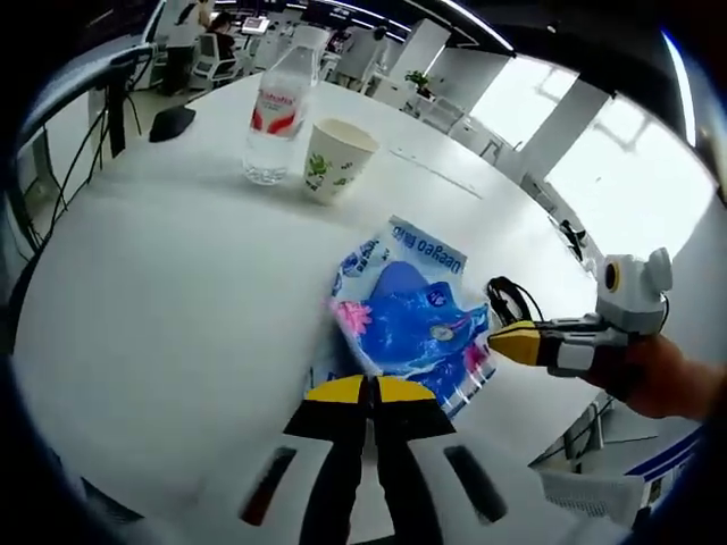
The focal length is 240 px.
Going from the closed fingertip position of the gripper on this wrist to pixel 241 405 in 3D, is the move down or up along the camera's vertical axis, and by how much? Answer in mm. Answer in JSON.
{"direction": "down", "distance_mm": 33}

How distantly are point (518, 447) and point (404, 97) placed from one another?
3389 millimetres

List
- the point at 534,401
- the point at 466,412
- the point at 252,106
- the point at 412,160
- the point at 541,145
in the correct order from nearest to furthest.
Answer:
the point at 466,412 < the point at 534,401 < the point at 252,106 < the point at 412,160 < the point at 541,145

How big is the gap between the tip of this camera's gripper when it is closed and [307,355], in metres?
0.053

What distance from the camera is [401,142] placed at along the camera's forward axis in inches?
21.27

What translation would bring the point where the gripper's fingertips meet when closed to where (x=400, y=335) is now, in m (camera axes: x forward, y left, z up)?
(0.034, -0.022, 0.007)

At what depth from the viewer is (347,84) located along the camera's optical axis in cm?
207.3

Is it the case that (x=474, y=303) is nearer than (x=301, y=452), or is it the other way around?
(x=301, y=452)

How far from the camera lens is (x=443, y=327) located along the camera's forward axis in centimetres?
17.8

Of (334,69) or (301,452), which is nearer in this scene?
(301,452)

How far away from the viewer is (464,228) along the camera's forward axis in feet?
1.275

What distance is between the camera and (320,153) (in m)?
0.209

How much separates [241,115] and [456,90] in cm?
551.5

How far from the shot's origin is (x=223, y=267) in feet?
0.534

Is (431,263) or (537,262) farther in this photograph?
(537,262)

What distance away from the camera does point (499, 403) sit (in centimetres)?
19.9

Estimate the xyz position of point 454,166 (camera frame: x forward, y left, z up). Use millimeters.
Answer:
(635, -249, 312)

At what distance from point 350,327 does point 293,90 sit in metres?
0.201

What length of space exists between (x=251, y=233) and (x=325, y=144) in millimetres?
106

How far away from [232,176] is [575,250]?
1803mm

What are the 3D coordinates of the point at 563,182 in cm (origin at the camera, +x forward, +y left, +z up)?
(200.0, -228.0, 105.0)

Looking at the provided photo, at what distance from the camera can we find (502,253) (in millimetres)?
413

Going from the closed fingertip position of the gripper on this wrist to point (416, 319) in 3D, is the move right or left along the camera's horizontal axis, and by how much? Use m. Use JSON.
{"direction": "right", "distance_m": 0.036}

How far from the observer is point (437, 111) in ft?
8.214

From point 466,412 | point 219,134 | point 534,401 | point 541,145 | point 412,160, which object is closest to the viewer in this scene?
point 466,412

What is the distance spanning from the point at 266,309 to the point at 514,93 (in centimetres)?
463.2

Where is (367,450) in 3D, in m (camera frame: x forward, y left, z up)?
(0.130, 0.002, -0.122)
